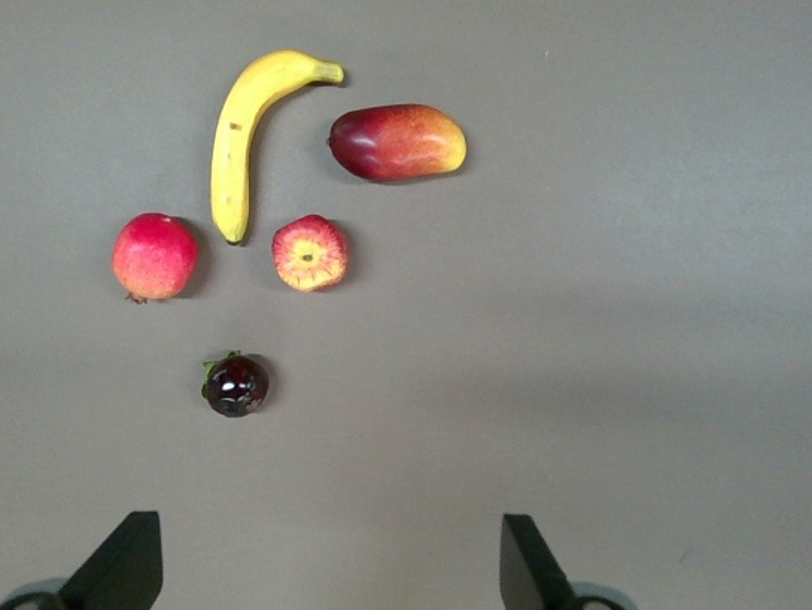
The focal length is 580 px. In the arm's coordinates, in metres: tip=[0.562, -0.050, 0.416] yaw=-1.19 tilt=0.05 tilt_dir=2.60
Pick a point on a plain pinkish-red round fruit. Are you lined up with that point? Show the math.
Plain pinkish-red round fruit: at (155, 248)
Spot straight below the gripper: (375, 336)
Gap right in the image: about -0.193 m
Gap up in the image: about 0.092 m
Image right, in the arm's axes = (cos(yaw), sin(yaw)) = (cos(-1.19), sin(-1.19)) = (0.372, -0.928)
Image up, in the arm's axes = (-sin(yaw), cos(yaw)) = (0.928, 0.372)
Move = gap right * image right + gap up * image up = -0.193 * (0.372, -0.928) + 0.092 * (0.928, 0.372) = (0.014, 0.213) m
Goal = tip + move = (0.562, -0.050) + (0.014, 0.213) = (0.576, 0.163) m
Length of the move = sqrt(0.014^2 + 0.213^2) = 0.213 m
Lined up (within 0.02 m)? 0.213 >= 0.02, so no
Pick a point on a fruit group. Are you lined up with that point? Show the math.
Fruit group: at (407, 140)
Spot straight below the gripper: (375, 336)
Gap right in the image: about 0.033 m
Gap up in the image: about 0.180 m
Image right, in the arm's axes = (cos(yaw), sin(yaw)) = (cos(-1.19), sin(-1.19)) = (0.372, -0.928)
Image up, in the arm's axes = (-sin(yaw), cos(yaw)) = (0.928, 0.372)
Move = gap right * image right + gap up * image up = 0.033 * (0.372, -0.928) + 0.180 * (0.928, 0.372) = (0.179, 0.036) m
Goal = tip + move = (0.562, -0.050) + (0.179, 0.036) = (0.741, -0.014) m
Length of the move = sqrt(0.179^2 + 0.036^2) = 0.183 m
Lined up (within 0.02 m)? 0.183 >= 0.02, so no
